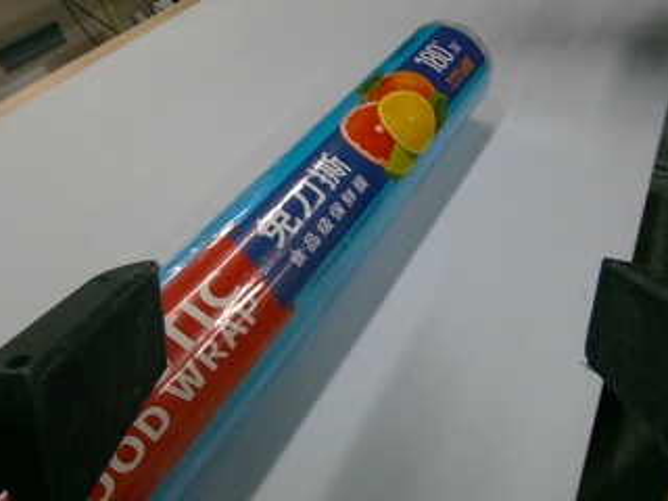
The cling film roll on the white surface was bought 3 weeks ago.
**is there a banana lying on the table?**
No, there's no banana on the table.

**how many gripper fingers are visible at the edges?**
Two gripper fingers are visible.

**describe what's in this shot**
A blue and red roll of food wrap with citrus fruit printed on it lies on a white surface, with dark gripper fingers at the left and right edges.

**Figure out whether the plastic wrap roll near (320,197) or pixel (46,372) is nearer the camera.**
pixel (46,372)

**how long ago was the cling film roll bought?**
It was bought 3 weeks ago.

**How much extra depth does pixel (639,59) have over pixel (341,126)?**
9.6 centimeters

